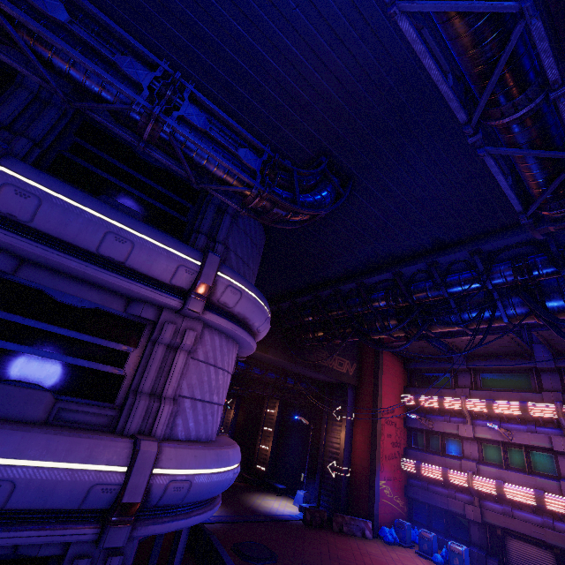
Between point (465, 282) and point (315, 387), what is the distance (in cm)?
1816

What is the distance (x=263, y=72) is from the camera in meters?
6.57

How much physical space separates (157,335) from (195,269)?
1.91 meters

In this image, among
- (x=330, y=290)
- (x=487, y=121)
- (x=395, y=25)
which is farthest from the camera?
(x=330, y=290)

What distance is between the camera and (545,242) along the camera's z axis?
9.30 m

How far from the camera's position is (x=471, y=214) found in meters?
9.24

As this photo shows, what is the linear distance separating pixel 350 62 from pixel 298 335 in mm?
15560

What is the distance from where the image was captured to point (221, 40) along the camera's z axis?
6.14m

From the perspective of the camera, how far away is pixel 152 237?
6.91m

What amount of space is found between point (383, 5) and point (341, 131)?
2.58 m

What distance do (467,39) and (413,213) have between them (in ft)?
21.7

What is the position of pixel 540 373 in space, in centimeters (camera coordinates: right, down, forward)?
(1690, 598, 1848)

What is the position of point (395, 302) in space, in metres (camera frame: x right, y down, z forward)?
(5.31, 0.93, 13.21)

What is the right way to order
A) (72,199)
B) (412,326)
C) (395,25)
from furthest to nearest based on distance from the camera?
1. (412,326)
2. (72,199)
3. (395,25)

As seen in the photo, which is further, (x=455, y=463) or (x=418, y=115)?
(x=455, y=463)

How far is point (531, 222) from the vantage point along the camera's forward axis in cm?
560

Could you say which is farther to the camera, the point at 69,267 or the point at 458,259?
the point at 458,259

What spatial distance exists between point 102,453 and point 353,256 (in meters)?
10.8

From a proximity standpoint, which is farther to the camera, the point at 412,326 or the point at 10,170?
the point at 412,326

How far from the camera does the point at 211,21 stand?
19.3 feet

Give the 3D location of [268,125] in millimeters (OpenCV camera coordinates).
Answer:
(-375, -4290, 7734)

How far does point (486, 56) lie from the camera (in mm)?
3523

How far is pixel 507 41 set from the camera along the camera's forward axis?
339 cm
